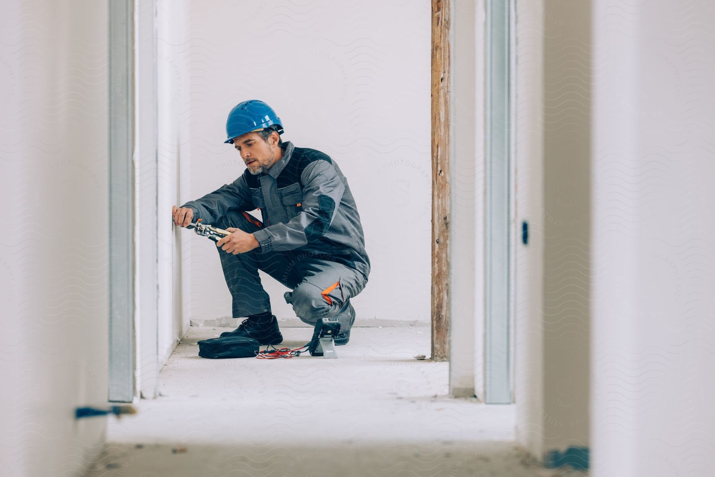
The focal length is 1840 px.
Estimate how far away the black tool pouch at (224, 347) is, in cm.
764.4
